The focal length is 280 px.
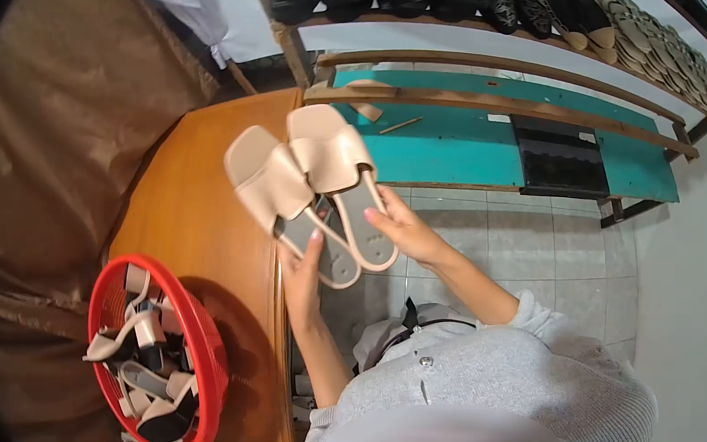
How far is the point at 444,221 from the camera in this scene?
1.298 m

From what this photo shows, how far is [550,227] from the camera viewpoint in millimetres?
1180

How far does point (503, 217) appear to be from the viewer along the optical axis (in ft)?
4.050

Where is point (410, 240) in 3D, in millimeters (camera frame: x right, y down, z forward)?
(62, 22, 302)

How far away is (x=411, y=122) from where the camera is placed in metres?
0.811

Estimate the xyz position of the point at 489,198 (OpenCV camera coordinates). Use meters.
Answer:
(0.684, -0.115, 1.283)

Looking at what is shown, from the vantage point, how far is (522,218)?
3.985ft

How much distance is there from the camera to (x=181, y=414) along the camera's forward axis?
1.258ft

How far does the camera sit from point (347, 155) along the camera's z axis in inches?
13.61

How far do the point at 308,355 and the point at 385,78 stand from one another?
84.6 cm

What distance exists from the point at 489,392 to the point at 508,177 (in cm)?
69.3

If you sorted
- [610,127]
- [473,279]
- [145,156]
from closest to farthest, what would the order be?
[473,279]
[610,127]
[145,156]

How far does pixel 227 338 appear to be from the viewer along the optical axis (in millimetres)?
579

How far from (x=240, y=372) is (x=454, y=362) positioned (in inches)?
21.63

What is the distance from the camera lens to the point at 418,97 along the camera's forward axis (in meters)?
0.585

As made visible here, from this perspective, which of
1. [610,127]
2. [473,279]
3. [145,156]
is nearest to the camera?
[473,279]

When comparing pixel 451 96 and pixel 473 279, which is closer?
pixel 473 279

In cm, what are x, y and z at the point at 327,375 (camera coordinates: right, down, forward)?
(-3.9, 21.0, 33.8)

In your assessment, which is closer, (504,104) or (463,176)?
(504,104)

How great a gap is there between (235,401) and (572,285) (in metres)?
1.539

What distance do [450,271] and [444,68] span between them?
180.8 cm

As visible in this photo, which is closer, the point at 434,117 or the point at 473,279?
the point at 473,279

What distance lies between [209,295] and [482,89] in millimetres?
1032
